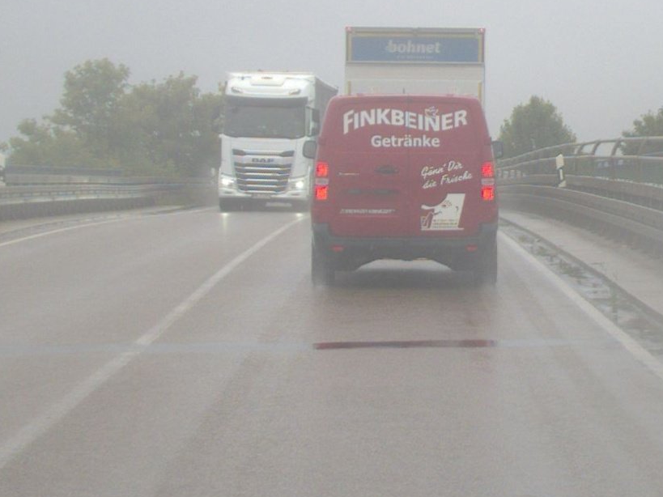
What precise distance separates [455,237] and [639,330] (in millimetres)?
5507

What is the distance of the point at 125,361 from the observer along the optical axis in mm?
18414

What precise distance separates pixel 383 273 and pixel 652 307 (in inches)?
115

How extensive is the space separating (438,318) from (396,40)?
77.4 ft

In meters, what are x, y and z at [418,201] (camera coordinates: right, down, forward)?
(0.82, -0.44, 26.17)

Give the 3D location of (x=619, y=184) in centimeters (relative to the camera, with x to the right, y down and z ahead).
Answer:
(440, -97, 4217)

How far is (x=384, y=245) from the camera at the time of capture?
2641cm

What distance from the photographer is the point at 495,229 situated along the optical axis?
26411 mm

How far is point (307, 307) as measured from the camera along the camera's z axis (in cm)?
2385

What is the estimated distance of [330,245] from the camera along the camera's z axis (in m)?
26.4

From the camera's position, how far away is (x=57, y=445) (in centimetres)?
1341

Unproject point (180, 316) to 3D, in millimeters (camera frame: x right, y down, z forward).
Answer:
(-1228, 546, 22668)

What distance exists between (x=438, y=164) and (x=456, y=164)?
0.17 metres

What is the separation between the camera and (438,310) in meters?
26.5

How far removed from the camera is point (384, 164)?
26.4 meters

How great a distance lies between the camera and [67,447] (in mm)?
13478
